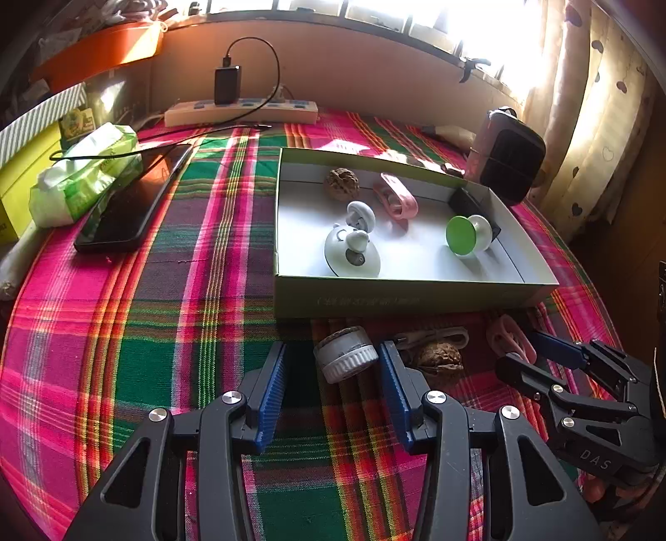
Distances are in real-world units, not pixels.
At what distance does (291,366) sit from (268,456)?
0.156ft

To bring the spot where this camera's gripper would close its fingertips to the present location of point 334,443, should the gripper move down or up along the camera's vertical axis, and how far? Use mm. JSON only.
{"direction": "down", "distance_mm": 40}

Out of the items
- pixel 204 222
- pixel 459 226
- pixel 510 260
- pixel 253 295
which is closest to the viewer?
pixel 253 295

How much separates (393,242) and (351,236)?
5.9 cm

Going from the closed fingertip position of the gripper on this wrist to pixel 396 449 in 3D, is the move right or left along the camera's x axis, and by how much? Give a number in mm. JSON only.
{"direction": "right", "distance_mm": 31}

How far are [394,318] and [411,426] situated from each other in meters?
0.088

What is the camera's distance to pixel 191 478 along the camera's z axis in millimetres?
77

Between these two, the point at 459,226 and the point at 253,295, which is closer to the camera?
the point at 253,295

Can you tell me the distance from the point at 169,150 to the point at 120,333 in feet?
0.711

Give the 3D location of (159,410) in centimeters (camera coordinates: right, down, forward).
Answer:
(-5.8, 4.3, 6.3)

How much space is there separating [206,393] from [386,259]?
0.144 m

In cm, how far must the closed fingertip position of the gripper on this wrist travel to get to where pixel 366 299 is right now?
3.2

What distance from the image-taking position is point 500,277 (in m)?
0.204

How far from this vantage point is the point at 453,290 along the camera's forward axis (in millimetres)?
138

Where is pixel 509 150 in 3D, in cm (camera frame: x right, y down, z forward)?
(23.4, -17.6, 24.7)

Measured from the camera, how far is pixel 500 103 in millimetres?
435

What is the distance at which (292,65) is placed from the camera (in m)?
0.371

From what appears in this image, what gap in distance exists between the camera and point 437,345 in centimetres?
12.2

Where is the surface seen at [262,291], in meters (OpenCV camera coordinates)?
(-0.041, 0.005, 0.146)

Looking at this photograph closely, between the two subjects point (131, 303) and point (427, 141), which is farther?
point (427, 141)

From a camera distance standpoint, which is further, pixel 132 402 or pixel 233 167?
pixel 233 167

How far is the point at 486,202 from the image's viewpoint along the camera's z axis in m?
0.255

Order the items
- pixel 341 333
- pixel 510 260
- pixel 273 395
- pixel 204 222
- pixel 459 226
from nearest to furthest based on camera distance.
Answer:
1. pixel 273 395
2. pixel 341 333
3. pixel 204 222
4. pixel 459 226
5. pixel 510 260

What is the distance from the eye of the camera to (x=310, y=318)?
0.141 m

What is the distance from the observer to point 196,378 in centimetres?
10.8

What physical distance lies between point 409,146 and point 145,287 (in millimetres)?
420

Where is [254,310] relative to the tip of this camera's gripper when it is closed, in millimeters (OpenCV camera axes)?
(-43, -19, 7)
